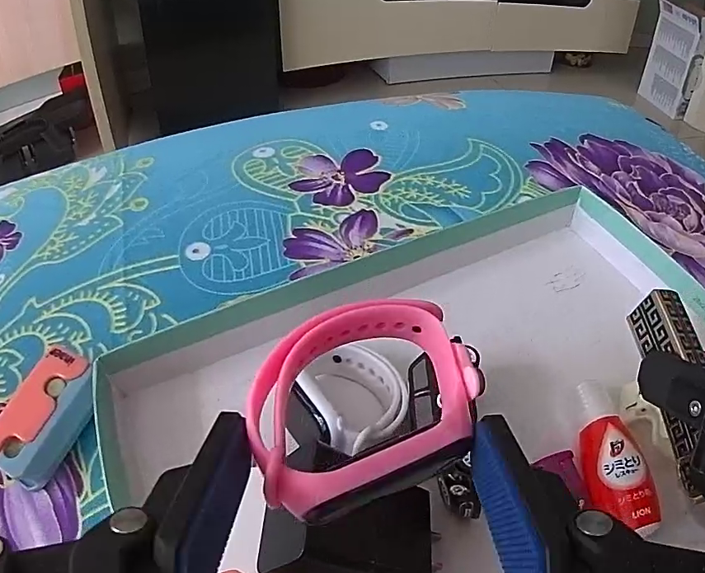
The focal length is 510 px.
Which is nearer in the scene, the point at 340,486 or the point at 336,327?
the point at 340,486

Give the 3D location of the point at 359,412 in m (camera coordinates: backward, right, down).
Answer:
(-0.219, 0.003, 0.056)

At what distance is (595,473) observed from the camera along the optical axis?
0.177 meters

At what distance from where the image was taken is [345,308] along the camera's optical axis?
0.440 ft

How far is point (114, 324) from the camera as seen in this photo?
0.255 meters

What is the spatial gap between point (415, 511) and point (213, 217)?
22.1cm

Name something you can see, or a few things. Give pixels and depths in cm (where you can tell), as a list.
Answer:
- shallow white tray [519, 212]: 28.2 cm
- pink watch [346, 410]
- black block [346, 542]: 13.6 cm

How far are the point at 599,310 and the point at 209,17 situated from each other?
3.697 ft

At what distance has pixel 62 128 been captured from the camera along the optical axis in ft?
3.437

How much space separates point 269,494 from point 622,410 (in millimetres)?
171

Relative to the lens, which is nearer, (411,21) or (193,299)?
(193,299)

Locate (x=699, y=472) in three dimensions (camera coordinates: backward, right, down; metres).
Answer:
(-0.092, 0.081, 0.043)

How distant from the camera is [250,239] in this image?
0.977 ft

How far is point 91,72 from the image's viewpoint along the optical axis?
793mm

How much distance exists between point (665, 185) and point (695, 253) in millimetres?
80

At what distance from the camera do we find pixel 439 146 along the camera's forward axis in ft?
1.195

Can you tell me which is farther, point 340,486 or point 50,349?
point 50,349

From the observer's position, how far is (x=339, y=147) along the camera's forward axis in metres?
0.361
